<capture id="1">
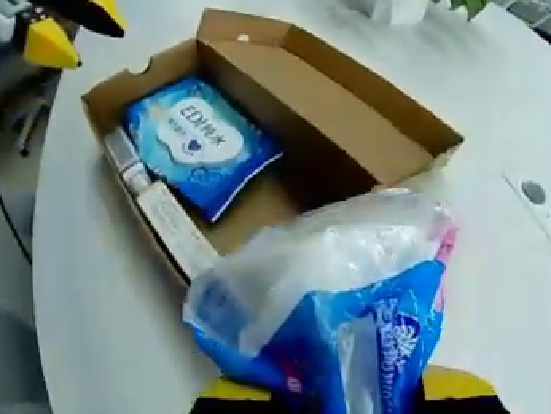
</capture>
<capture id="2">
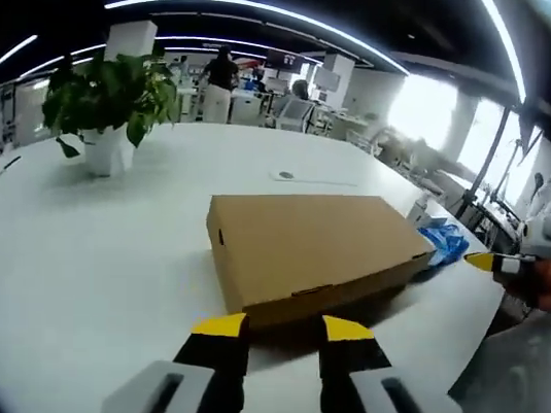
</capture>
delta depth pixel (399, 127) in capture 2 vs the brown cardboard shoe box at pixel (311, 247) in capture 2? 367.8 cm behind.
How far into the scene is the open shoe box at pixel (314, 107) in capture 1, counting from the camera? I'd estimate 31.2 cm.
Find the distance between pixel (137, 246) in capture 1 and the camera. Looks like 31.0 cm.
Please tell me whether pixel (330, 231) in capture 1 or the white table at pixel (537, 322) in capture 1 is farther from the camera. That would be the white table at pixel (537, 322) in capture 1.
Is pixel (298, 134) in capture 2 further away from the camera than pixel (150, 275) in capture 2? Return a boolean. true
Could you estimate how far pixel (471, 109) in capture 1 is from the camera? Close to 42.1 cm.
